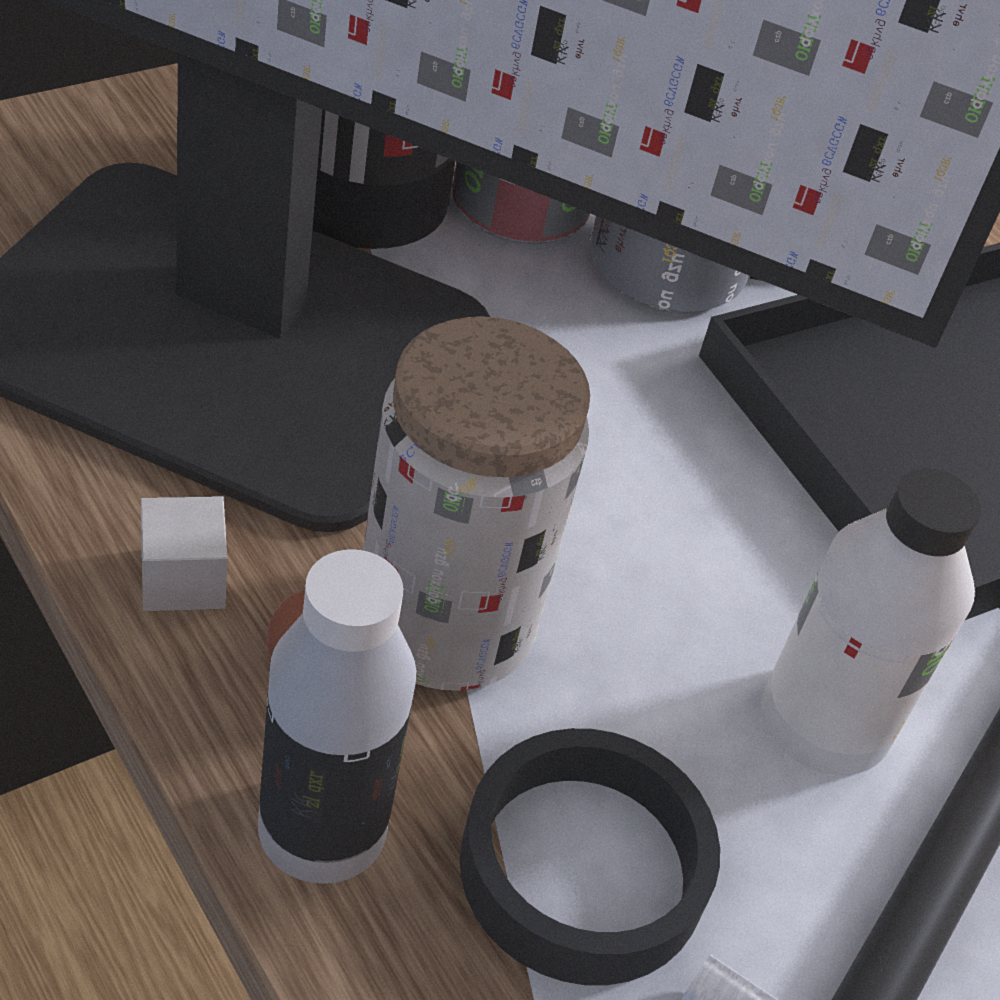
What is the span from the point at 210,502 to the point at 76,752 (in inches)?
38.69

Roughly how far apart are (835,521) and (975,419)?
4.41 inches

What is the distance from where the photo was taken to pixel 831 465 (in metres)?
0.74

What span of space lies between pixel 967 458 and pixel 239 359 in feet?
1.14

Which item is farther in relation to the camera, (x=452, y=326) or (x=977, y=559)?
(x=977, y=559)

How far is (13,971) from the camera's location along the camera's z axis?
1.45 metres

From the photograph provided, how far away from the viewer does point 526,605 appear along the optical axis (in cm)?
63.2

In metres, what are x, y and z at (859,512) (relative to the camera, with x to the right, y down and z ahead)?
(0.159, 0.006, 0.736)

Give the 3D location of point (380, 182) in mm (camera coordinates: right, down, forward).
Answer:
(-58, -154, 806)

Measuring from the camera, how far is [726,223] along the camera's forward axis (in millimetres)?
615

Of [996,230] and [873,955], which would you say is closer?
[873,955]

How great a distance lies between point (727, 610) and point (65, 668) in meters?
0.91

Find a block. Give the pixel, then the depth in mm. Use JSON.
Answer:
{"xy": [183, 553], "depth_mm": 648}

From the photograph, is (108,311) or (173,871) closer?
(108,311)

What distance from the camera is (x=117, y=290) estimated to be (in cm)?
77.4

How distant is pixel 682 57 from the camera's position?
0.58 metres

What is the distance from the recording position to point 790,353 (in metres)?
0.83

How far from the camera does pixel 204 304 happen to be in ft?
2.54
